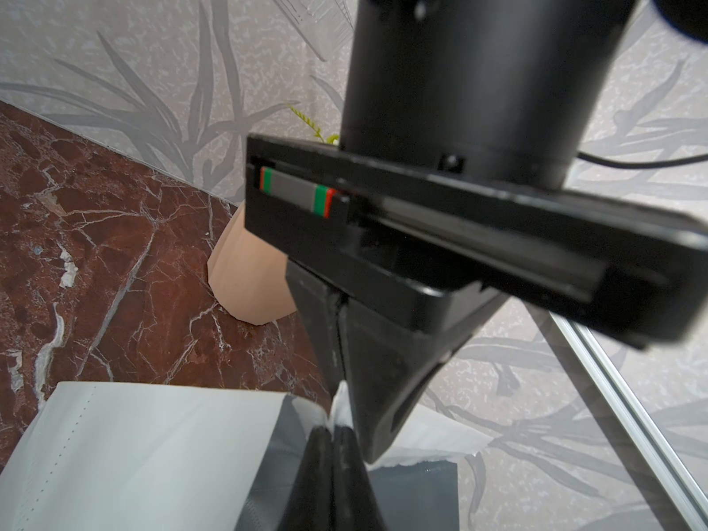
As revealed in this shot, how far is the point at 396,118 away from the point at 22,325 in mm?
390

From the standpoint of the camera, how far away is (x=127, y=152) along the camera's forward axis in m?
0.511

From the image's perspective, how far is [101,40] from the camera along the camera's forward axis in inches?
15.29

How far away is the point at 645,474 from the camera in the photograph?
404mm

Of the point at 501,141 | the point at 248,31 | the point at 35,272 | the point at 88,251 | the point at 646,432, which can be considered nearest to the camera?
the point at 501,141

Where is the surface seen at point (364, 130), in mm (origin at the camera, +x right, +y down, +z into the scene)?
(2, -28, 68)

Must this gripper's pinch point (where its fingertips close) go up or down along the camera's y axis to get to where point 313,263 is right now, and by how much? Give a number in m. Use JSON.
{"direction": "up", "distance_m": 0.052}

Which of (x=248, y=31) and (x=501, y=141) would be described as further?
(x=248, y=31)

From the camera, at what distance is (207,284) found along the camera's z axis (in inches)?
17.89

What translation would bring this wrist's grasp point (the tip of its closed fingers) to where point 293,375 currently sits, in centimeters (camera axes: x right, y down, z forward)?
(-9.9, 12.4, 40.9)

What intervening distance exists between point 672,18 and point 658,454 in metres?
0.492

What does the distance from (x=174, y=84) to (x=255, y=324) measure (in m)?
0.386

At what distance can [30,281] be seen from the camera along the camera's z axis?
279 millimetres

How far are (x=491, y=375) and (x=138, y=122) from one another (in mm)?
720

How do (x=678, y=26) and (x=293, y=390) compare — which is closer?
(x=678, y=26)

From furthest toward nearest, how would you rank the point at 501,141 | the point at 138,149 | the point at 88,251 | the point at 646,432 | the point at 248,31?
the point at 138,149 > the point at 248,31 > the point at 646,432 > the point at 88,251 > the point at 501,141

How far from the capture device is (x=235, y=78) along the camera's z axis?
490mm

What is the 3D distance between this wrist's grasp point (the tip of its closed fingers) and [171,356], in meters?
0.348

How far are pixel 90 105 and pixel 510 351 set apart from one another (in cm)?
76.9

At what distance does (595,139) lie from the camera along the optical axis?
1.670ft

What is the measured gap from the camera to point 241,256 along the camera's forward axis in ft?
1.299

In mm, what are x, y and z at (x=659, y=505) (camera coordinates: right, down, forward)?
(370, 273, 393)

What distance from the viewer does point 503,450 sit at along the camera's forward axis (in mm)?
488

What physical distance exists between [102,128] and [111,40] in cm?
13.7

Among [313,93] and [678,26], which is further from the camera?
[313,93]

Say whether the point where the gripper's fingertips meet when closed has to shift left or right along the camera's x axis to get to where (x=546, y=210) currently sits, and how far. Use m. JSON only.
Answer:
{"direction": "right", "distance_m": 0.034}

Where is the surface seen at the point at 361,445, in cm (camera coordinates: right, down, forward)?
(0.2, 5.4, 9.5)
